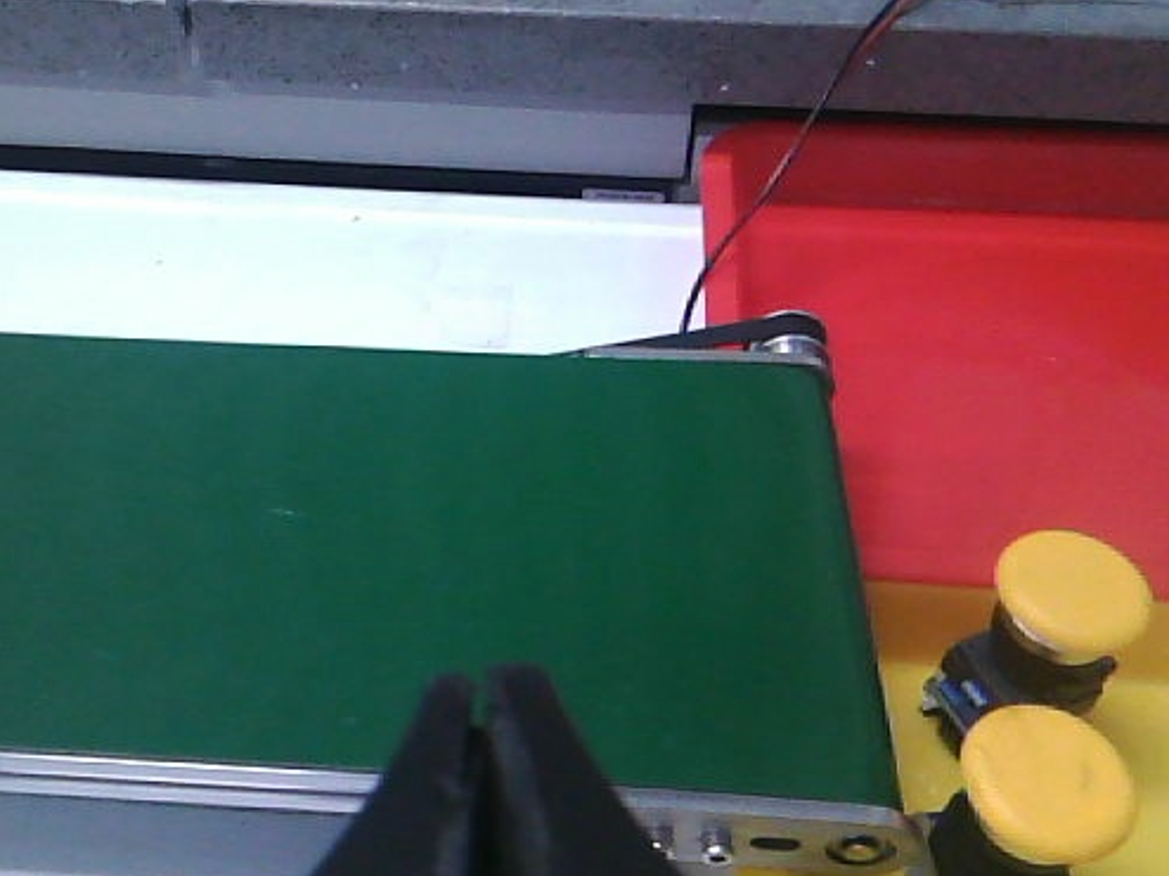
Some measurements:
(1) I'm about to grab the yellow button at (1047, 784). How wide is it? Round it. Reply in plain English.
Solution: From the image, the width of the yellow button at (1047, 784) is estimated at 4cm.
